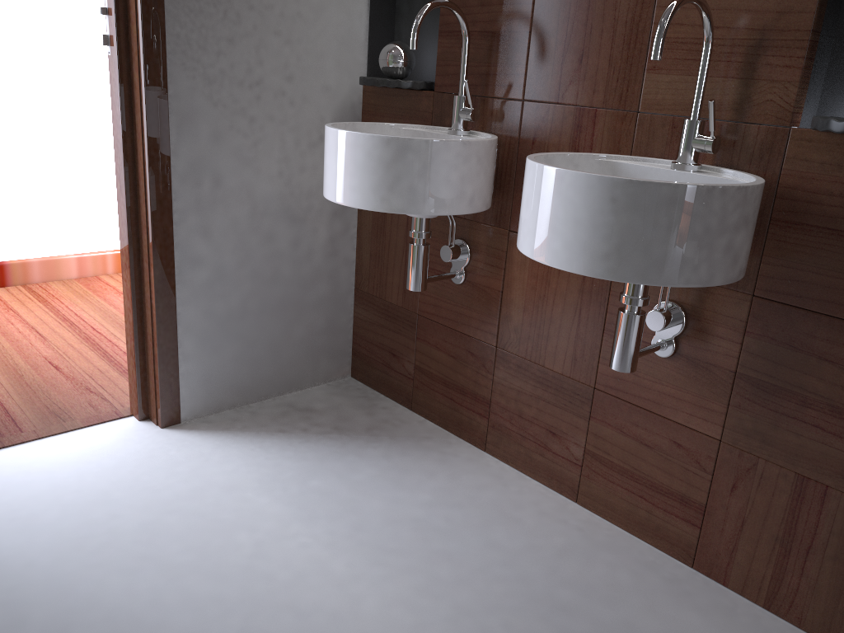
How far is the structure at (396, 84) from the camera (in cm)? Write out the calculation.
Edge pixels: (359, 81), (434, 86)
Actual size ≈ 21.5 cm
Size in pixels = √((434 - 359)² + (86 - 81)²) = 75 px
Focal length ≈ 730 px
Distance from the camera = focal length · actual size / size in pixels = 730 · 21.5 / 75 = 209.3 cm
